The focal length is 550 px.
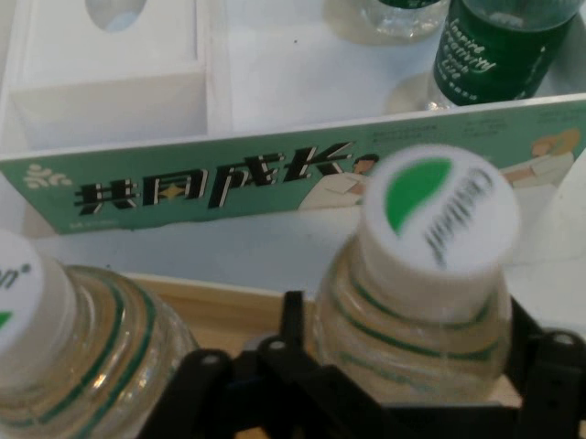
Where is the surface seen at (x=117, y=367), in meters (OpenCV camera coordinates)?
(-0.044, 0.037, 0.139)

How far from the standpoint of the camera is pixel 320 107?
0.363 meters

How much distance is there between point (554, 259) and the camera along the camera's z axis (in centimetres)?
31.1

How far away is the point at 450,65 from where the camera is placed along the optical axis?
0.300 meters

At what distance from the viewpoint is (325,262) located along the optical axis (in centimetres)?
31.6

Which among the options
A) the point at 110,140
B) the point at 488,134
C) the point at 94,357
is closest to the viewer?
the point at 94,357

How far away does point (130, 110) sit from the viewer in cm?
29.4

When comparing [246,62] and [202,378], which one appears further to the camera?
[246,62]

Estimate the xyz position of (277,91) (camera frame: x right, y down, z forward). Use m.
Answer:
(-0.011, -0.086, 0.370)

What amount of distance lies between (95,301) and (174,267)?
0.597 ft

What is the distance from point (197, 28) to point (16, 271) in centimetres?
21.0

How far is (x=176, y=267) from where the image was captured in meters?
0.320

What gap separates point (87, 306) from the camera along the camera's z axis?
13.4 centimetres

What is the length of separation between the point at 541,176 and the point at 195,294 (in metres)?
0.210

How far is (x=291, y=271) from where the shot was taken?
12.41 inches

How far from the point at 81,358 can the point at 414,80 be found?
29.8 cm

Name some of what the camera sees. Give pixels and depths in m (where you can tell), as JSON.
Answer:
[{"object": "box wall", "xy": [275, 178], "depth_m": 0.298}, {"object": "held bottle", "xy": [422, 293]}]

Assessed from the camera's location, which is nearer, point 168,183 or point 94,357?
point 94,357
